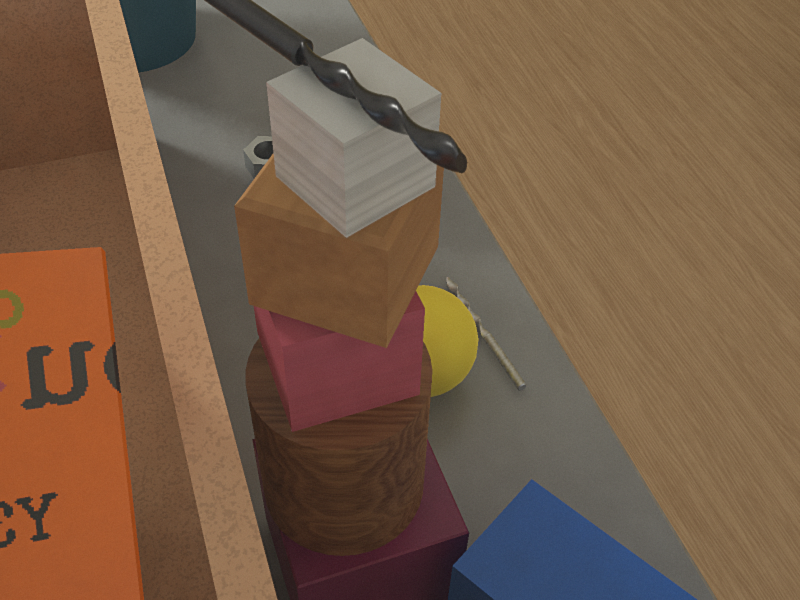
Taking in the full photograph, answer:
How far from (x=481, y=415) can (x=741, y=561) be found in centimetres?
86.6

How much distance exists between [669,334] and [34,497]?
1.22 meters

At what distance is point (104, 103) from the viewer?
406mm

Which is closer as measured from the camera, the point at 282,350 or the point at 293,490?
the point at 282,350

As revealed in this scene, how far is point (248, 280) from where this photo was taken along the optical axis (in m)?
0.19

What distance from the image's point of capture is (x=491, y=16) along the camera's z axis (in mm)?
1821

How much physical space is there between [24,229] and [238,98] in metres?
0.12

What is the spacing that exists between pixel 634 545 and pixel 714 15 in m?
1.75

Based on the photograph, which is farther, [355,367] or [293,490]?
[293,490]

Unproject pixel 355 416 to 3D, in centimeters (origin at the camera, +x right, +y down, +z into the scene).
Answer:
(-1.0, 2.7, 21.6)

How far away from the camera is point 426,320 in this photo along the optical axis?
0.32 meters

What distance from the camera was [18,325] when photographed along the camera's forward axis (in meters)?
0.17

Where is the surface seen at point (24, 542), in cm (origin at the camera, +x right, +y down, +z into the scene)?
(-6.5, 4.2, 16.3)

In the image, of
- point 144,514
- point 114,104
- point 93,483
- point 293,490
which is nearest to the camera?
point 93,483

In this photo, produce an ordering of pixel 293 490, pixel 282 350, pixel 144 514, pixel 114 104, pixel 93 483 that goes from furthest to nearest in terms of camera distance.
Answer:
1. pixel 144 514
2. pixel 114 104
3. pixel 293 490
4. pixel 282 350
5. pixel 93 483

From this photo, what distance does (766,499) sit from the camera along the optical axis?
1.13 m

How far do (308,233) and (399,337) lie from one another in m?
0.04

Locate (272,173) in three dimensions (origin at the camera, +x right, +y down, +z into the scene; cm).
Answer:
(-2.4, -2.4, 17.8)

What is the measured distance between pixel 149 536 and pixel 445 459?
3.98 inches

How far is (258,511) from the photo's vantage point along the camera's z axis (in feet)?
1.02

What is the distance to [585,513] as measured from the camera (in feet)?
1.02

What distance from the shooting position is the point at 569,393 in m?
0.34
